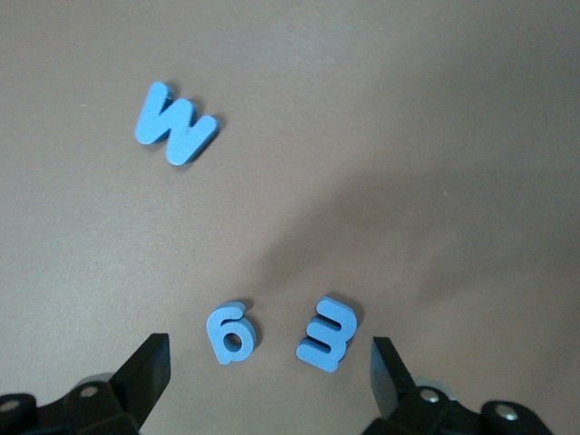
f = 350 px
Q1. In this picture, the E-like letter at <326, 333> is left of the gripper or right?
A1. right

Q2. fingertips to the E-like letter at <326, 333>, forward component along the approach axis only in cm?
A2. 2.4

